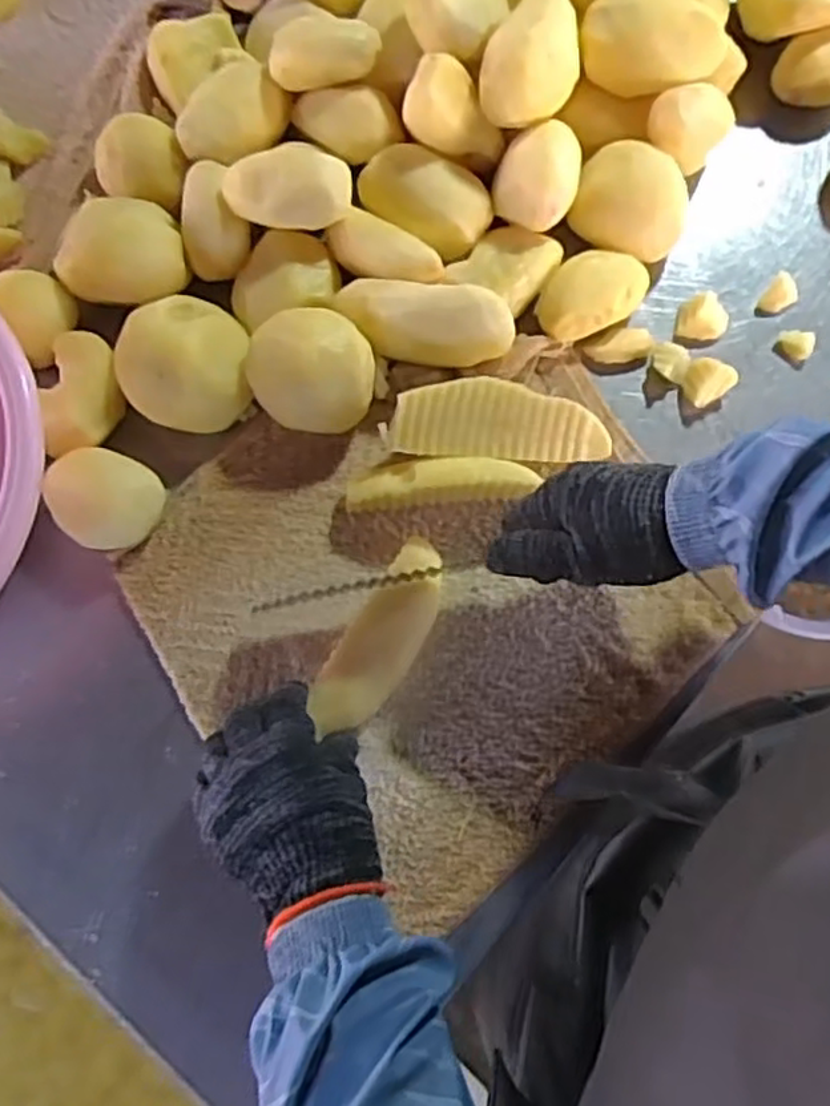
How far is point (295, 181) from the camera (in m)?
0.516
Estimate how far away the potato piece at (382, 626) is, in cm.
51.3
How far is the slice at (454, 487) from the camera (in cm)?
53.3
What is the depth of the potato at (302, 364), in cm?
53.0
